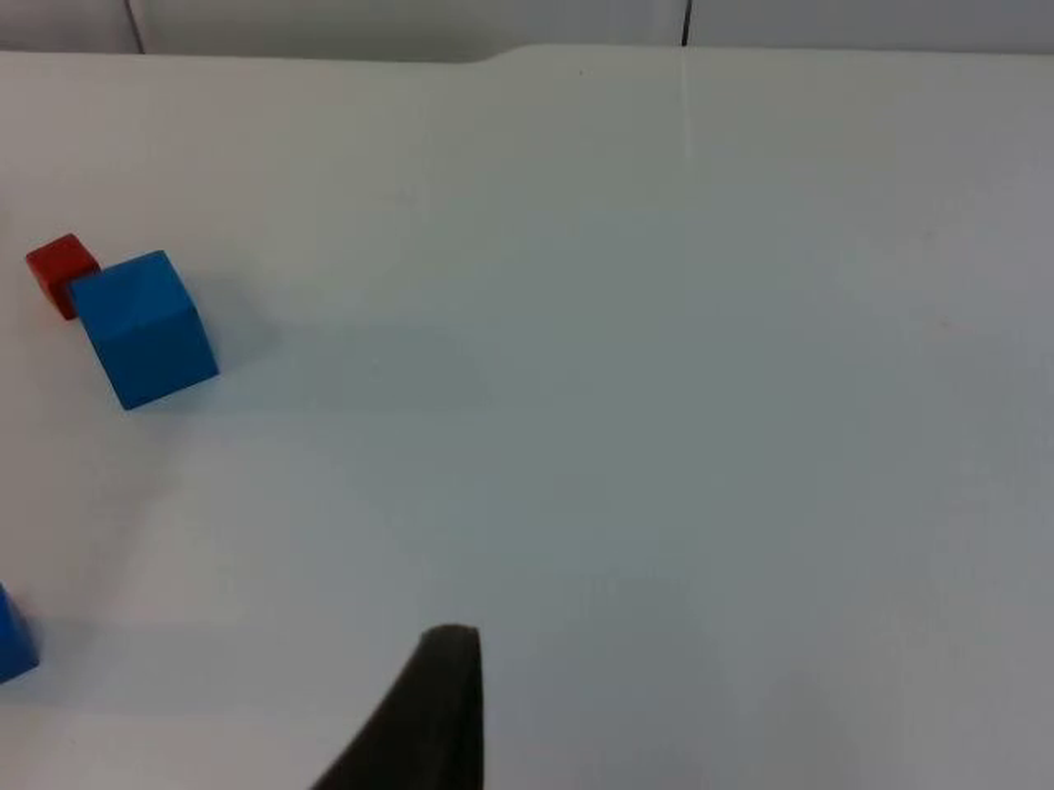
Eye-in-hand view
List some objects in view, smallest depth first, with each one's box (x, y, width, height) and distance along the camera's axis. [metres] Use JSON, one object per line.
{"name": "blue cube", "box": [69, 252, 148, 158], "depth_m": 0.477}
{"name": "small red cube", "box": [26, 234, 74, 85], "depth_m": 0.534}

